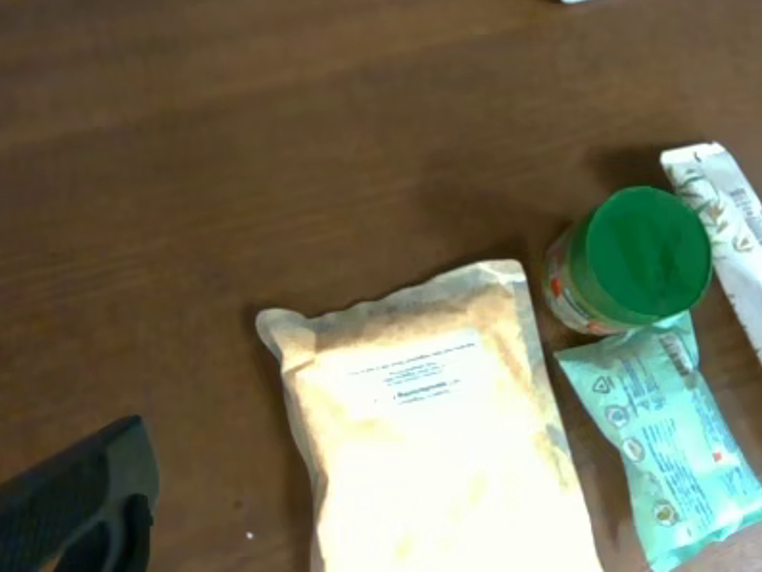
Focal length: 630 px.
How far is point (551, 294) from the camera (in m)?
0.353
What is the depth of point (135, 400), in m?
0.324
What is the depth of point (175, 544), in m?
0.310
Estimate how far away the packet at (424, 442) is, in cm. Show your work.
Actual size ≈ 13.3 cm
Endpoints: (310, 469), (556, 411)
Apparent size = √((556 - 310)² + (469 - 411)²) = 253 px
Depth = focal length · actual size / apparent size = 630 · 13.3 / 253 = 33.1 cm
